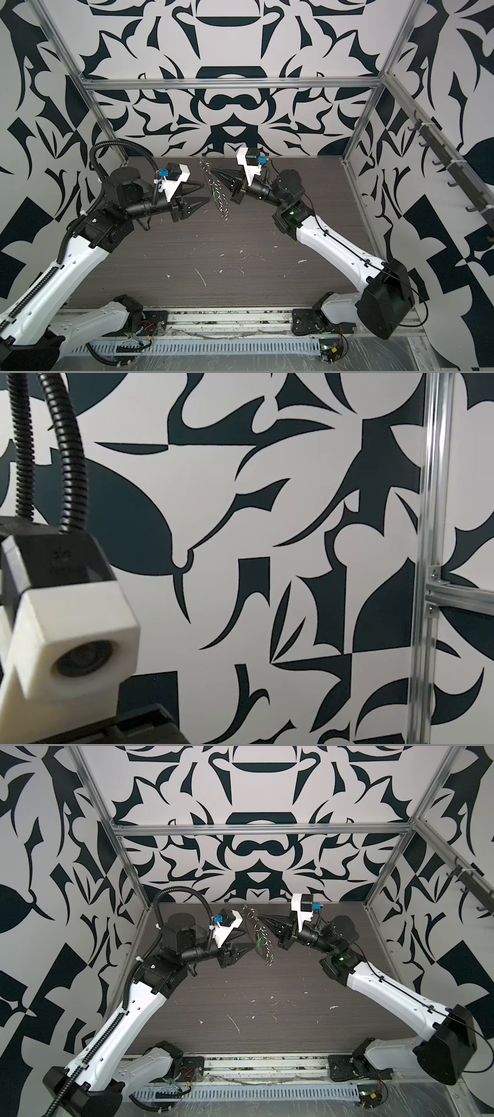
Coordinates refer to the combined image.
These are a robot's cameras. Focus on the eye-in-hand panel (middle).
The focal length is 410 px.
Depth-wise, which is further back, point column 71, row 738 or point column 394, row 677? Tell me briefly.

Farther: point column 394, row 677

Depth-wise, which is further back, point column 181, row 478 or point column 117, row 658? Tell me briefly.

Farther: point column 181, row 478

Depth-wise, which is further back, point column 6, row 551 or point column 420, row 693? Tell me briefly.

Farther: point column 420, row 693

What is the Euclidean distance between point column 117, row 658 and point column 71, row 738? Tell me briefly.

Approximately 2.5 in.

Tell me the distance between the camera and point column 244, row 407. Tell me briefly.

Point column 244, row 407 sits about 26.9 in away.

How far is point column 181, row 478 to point column 420, row 693? Tell me briefly.

It's about 23.2 in.

